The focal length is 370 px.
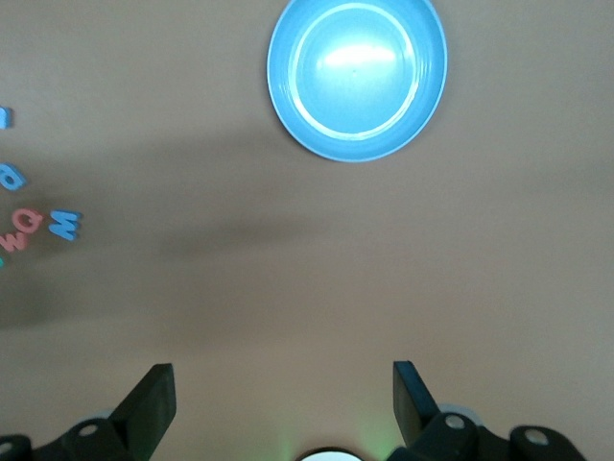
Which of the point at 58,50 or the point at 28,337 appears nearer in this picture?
the point at 58,50

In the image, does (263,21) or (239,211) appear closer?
(263,21)

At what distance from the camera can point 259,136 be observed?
1.473 feet

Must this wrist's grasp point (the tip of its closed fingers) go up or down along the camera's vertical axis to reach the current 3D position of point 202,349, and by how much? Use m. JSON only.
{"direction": "down", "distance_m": 0.116}

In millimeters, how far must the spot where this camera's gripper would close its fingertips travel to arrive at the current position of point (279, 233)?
336

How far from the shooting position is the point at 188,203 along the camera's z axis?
476mm

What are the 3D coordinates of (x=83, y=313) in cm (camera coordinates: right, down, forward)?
(-32.4, 11.7, 52.9)

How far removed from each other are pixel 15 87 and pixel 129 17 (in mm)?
157

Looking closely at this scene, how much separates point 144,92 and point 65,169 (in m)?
0.14

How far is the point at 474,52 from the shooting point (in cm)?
42.2

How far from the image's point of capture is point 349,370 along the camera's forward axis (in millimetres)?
577

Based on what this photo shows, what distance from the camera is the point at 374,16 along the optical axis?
403mm

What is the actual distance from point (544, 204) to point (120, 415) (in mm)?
534

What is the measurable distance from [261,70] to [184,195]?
7.07 inches

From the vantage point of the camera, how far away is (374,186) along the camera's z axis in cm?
47.4

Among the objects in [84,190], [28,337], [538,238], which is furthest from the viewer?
[28,337]

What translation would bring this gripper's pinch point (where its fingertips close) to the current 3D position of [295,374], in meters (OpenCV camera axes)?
(-0.010, 0.161, 0.413)

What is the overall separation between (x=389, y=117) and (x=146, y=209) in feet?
1.07

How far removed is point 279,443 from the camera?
0.63 meters

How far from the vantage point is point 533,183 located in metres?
0.48

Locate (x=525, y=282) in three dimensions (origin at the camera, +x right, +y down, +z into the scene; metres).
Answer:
(0.310, 0.073, 0.529)

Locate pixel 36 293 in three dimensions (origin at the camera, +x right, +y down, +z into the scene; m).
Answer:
(-0.382, 0.086, 0.516)

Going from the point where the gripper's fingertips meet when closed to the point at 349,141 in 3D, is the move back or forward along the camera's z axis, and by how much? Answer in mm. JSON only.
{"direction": "forward", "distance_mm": 280}

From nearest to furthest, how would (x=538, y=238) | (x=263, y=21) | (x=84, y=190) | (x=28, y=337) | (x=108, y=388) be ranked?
(x=263, y=21) < (x=84, y=190) < (x=538, y=238) < (x=28, y=337) < (x=108, y=388)

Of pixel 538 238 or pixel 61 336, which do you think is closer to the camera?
pixel 538 238

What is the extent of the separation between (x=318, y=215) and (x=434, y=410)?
1.247ft

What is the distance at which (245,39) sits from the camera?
41.2cm
